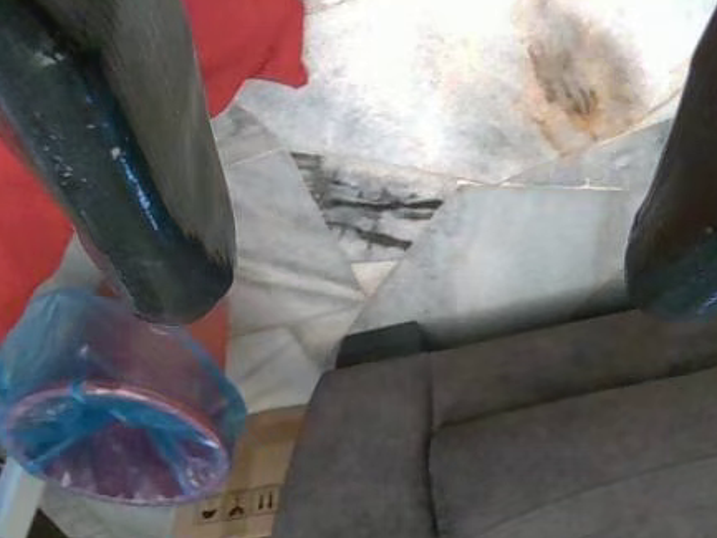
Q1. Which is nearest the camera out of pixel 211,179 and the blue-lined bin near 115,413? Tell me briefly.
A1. Should be pixel 211,179.

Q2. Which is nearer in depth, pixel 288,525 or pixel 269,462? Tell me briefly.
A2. pixel 288,525

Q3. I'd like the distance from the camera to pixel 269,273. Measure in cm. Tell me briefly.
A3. It's 97 centimetres away.

